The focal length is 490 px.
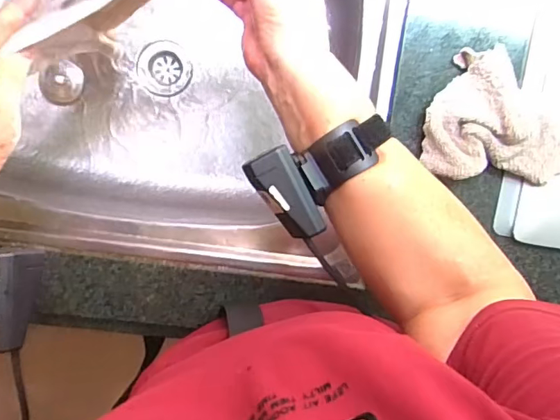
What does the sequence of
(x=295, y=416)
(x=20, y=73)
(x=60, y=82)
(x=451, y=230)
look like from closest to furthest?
(x=295, y=416), (x=451, y=230), (x=20, y=73), (x=60, y=82)

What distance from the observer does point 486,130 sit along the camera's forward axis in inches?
17.13

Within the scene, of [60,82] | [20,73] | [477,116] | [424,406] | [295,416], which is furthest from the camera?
[60,82]

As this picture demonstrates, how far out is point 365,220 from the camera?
13.36 inches

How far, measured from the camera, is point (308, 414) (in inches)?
9.50

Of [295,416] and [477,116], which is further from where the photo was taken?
[477,116]

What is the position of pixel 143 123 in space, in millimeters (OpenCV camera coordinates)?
(-162, -103, 590)

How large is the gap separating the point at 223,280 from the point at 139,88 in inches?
10.16

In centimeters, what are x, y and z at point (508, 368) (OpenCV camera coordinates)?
(11.1, 7.6, 23.4)

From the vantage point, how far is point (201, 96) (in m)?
0.590

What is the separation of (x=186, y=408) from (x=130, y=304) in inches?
8.61

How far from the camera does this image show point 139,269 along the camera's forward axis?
1.588 ft

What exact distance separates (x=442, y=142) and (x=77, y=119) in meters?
0.414

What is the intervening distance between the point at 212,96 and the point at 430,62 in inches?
10.20

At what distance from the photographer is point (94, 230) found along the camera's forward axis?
0.489 m

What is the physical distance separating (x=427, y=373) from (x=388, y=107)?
0.298 meters

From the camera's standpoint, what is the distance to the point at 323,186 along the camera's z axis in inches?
13.84

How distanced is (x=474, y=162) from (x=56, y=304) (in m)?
0.420

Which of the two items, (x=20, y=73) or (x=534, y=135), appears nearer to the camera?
(x=20, y=73)

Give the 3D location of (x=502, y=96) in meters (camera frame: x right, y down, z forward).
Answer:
(0.199, -0.101, 0.428)

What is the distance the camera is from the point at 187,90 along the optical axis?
0.589m

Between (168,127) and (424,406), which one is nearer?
(424,406)

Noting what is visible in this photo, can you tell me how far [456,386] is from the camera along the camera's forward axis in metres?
0.218
